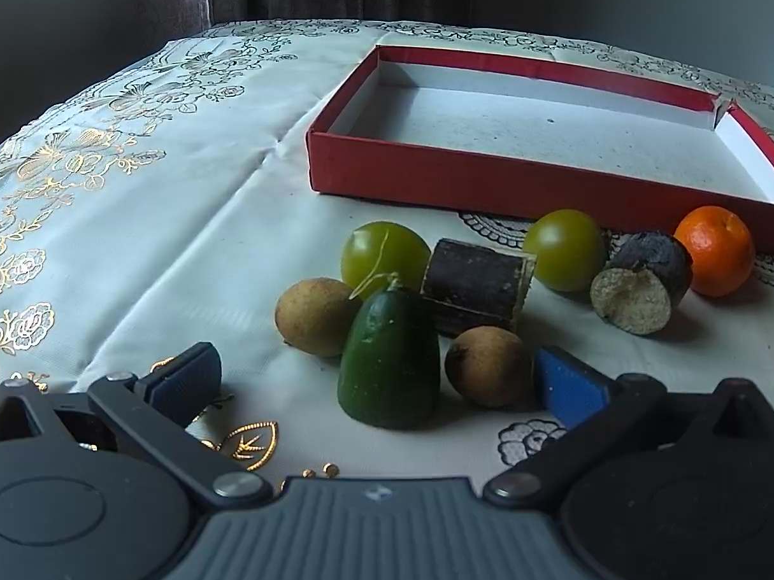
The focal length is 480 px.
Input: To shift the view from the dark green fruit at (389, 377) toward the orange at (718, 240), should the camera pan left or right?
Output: right
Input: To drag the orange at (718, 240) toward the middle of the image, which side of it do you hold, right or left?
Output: left
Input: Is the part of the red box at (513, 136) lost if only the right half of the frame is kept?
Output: no
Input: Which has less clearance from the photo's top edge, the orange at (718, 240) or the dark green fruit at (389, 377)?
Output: the orange
